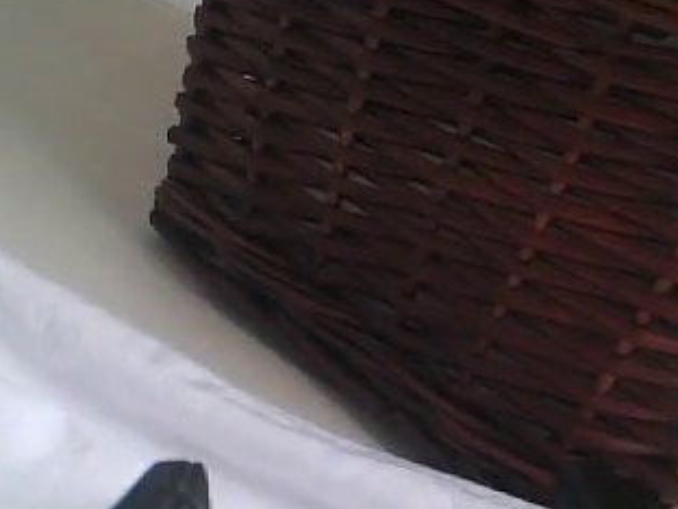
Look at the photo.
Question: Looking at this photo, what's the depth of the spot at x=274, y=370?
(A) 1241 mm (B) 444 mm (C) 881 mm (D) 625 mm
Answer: B

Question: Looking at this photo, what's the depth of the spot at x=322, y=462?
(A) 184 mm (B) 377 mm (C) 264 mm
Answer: B

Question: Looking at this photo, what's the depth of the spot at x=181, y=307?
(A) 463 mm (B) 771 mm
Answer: A

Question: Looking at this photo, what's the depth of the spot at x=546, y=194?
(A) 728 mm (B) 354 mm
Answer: B

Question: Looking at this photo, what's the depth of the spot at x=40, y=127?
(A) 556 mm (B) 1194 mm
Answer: A

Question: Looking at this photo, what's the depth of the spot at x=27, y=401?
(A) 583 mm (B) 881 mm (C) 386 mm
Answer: C

